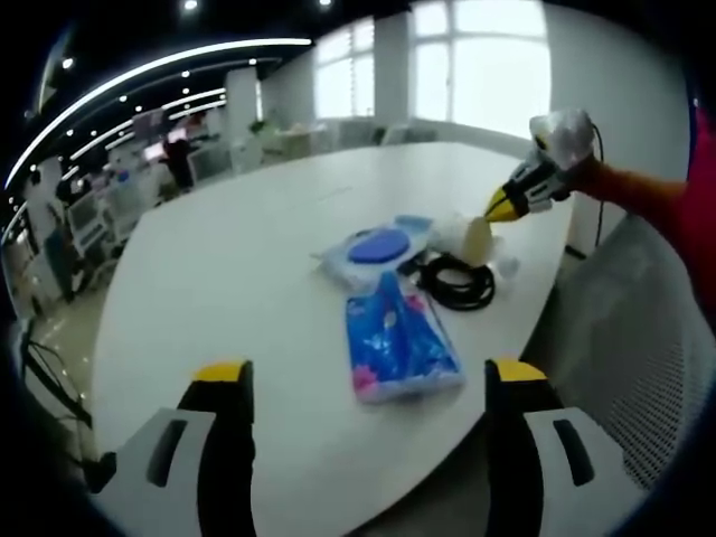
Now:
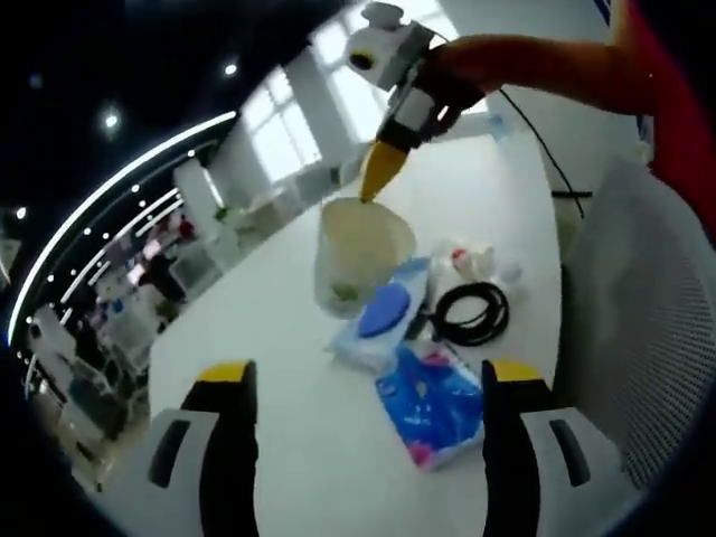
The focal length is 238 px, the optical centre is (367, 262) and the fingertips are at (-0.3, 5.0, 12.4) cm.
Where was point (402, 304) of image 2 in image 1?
[399, 248]
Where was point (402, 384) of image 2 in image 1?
[373, 309]
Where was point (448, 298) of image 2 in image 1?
[443, 261]
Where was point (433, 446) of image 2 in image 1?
[379, 376]
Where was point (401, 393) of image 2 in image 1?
[368, 316]
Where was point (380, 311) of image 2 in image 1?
[377, 245]
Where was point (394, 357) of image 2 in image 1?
[375, 284]
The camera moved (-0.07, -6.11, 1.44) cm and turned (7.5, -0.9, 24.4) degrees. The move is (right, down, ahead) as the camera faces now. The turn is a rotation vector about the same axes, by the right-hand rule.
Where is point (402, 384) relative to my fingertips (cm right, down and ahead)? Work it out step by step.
In image 1: (373, 309)
Lens distortion: too large to triangulate
Depth by eye ≈ 23.9 cm
Right of the camera ≈ 3.8 cm
Down from the camera ≈ 13.5 cm
Offset = (right, down, depth) − fingertips = (3.8, 13.5, 23.9) − (-0.3, 5.0, 12.4) = (4.1, 8.5, 11.5) cm
Between the fingers? no
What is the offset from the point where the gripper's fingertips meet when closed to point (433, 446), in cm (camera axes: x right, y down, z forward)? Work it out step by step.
In image 1: (379, 376)
Lens distortion: too large to triangulate
Depth by eye ≈ 16.9 cm
Right of the camera ≈ 6.2 cm
Down from the camera ≈ 17.4 cm
Offset = (right, down, depth) − fingertips = (6.2, 17.4, 16.9) − (-0.3, 5.0, 12.4) = (6.5, 12.4, 4.5) cm
Between the fingers? no
